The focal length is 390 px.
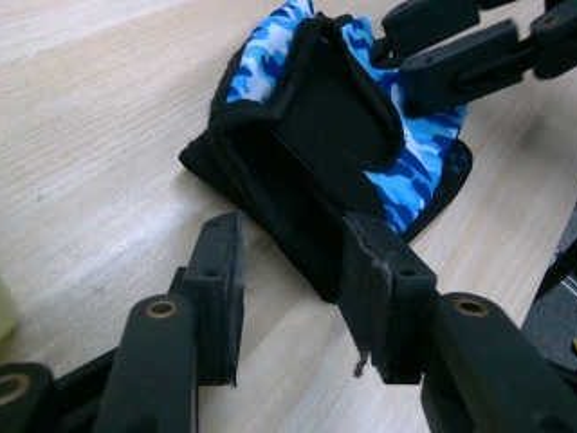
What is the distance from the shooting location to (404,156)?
0.468 feet

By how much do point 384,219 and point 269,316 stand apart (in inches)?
1.76

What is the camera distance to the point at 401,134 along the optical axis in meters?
0.145

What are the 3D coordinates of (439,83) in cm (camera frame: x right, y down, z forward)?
(5.5, -4.8, 14.6)

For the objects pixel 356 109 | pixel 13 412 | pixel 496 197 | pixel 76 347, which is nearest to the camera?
pixel 13 412

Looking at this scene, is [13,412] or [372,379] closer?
[13,412]

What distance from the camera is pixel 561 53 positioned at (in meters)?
0.131

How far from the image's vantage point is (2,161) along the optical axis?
109mm

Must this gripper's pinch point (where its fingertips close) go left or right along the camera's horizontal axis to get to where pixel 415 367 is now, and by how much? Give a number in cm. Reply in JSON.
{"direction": "right", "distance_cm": 2.2}

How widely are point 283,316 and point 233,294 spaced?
0.045 m

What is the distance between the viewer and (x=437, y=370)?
70mm

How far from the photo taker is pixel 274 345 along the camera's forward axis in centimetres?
11.5

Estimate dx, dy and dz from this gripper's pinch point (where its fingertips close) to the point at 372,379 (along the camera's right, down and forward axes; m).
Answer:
(0.023, 0.042, 0.007)

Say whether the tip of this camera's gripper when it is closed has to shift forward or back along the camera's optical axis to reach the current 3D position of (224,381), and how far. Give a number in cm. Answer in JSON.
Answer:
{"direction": "back", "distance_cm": 4.1}

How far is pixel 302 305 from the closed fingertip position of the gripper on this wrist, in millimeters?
23

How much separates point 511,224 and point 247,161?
5.28 inches

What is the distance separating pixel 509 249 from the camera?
0.170 meters

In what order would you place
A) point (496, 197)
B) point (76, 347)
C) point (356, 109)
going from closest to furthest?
point (76, 347) < point (356, 109) < point (496, 197)

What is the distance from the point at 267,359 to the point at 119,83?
4.21 inches

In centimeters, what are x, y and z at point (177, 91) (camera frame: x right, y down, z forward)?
(-4.2, -4.7, 14.5)

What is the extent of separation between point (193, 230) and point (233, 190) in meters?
0.019

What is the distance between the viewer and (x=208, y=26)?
0.547 feet

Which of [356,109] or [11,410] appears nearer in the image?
[11,410]

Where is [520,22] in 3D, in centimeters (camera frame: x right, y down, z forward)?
(15.6, -13.1, 27.3)

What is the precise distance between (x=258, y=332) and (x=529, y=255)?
12.7cm

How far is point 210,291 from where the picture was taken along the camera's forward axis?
70mm

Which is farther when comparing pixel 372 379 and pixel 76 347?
pixel 372 379
